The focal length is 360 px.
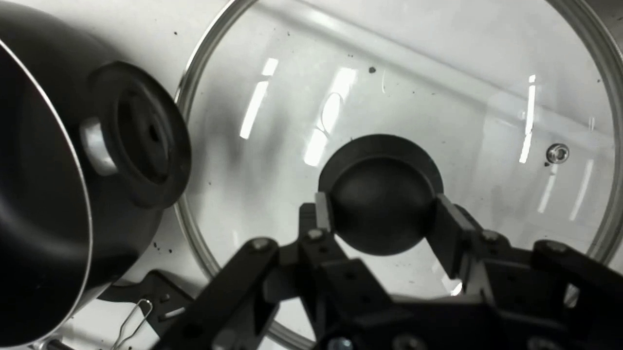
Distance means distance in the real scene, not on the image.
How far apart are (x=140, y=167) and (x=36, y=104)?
0.658 feet

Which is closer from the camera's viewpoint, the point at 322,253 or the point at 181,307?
the point at 322,253

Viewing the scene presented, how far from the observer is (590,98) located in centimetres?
23.0

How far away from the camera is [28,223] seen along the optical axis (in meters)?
0.344

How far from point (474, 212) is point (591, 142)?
8.6cm

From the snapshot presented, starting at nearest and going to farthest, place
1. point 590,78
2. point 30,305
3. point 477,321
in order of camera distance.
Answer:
point 477,321
point 590,78
point 30,305

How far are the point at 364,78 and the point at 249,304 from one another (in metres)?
0.196

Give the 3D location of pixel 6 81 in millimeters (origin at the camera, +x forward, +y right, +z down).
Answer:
(307, -263, -81)

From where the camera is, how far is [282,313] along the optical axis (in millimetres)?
324

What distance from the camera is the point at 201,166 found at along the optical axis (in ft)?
0.992

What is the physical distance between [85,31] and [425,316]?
320 millimetres

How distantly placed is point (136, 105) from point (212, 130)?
106 mm

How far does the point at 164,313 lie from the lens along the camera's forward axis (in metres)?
0.338

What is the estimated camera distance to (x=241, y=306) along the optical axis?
9.2 cm

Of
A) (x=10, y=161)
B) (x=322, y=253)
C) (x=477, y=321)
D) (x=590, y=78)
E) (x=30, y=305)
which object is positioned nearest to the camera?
(x=477, y=321)

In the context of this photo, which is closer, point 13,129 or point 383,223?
point 383,223

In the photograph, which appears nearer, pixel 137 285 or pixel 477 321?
pixel 477 321

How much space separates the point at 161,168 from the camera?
0.643 feet

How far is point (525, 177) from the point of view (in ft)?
0.825

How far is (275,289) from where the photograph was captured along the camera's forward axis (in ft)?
0.377

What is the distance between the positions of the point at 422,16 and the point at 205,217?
0.234 metres

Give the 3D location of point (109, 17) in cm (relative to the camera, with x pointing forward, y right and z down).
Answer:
(27.5, -15.7, -12.2)

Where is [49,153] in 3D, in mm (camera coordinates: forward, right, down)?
(324, -239, -20)
